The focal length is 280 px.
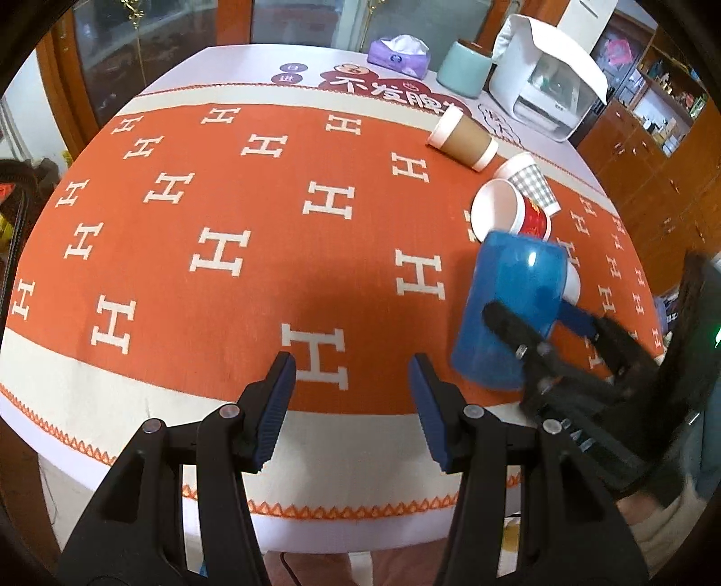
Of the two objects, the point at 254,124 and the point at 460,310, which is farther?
the point at 254,124

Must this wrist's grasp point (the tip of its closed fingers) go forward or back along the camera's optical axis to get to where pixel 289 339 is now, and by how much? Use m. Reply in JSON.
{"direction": "forward", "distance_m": 0.066}

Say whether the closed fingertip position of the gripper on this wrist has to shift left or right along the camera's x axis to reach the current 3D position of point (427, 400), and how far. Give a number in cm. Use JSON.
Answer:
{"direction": "right", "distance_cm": 2.8}

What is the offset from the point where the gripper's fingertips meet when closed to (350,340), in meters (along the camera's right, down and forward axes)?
(-0.002, 0.007, 0.075)

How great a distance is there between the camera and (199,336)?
182mm

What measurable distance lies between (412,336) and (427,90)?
0.531 meters

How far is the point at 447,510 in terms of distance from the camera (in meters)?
0.155

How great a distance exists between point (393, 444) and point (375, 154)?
30.6cm

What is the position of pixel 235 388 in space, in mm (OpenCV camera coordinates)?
(-83, 73, 172)

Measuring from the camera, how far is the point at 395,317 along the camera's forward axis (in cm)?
22.2

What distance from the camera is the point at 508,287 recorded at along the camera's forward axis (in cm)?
15.9

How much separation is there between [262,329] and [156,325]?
90mm

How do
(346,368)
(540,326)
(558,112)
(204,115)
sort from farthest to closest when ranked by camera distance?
(558,112)
(204,115)
(346,368)
(540,326)

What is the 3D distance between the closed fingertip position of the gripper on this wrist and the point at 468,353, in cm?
10.0

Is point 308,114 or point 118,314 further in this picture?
point 308,114

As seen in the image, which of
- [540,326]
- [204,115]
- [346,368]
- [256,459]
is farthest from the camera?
[204,115]

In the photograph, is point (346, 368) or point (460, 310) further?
point (460, 310)

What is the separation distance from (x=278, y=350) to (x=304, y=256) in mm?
82

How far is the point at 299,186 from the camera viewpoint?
264 millimetres

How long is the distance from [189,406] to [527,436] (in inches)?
7.81

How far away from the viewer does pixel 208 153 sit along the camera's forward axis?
26.5cm

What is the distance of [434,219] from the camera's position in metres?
0.281

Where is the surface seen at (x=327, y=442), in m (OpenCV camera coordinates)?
(-0.018, 0.109, 0.168)

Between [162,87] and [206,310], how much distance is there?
0.494m

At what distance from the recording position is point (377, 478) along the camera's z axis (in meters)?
0.161

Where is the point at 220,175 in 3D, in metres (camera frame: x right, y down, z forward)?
(-0.141, -0.114, 0.253)

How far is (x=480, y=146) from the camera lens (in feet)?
0.999
